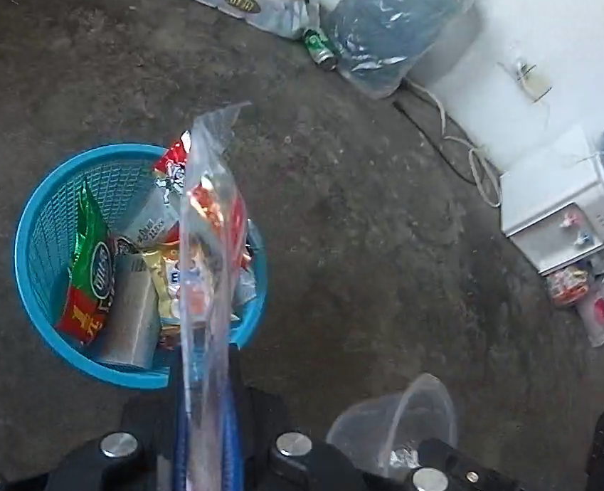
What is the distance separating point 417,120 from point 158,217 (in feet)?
3.031

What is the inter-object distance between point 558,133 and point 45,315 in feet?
4.585

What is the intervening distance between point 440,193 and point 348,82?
36.4 cm

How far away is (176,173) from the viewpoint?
44.6 centimetres

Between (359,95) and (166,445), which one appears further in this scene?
(359,95)

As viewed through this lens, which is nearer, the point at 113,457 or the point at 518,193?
the point at 113,457

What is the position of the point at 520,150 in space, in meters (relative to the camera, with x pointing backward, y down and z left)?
(-1.285, -0.301, -0.727)

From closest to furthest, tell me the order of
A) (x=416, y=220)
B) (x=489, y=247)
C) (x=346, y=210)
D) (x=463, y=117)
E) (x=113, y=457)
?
(x=113, y=457) → (x=346, y=210) → (x=416, y=220) → (x=489, y=247) → (x=463, y=117)

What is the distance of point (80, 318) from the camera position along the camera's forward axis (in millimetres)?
388

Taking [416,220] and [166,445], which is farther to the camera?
[416,220]

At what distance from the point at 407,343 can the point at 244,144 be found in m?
0.502

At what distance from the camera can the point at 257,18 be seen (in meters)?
0.952

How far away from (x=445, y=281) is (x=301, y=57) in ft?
2.066

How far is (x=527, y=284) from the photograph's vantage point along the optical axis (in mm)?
1232

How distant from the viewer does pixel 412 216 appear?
3.295 ft

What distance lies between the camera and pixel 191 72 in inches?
31.83

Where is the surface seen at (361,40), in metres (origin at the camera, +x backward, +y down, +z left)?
(-0.991, -0.493, -0.168)

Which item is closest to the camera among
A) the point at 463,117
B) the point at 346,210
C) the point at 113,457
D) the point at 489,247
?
the point at 113,457

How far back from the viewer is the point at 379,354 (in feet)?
2.639

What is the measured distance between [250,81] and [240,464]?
2.983 feet

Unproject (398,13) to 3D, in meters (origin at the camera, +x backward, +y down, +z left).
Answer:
(-0.906, -0.529, -0.252)

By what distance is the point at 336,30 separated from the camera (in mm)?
1016

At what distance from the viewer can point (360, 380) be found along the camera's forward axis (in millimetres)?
760
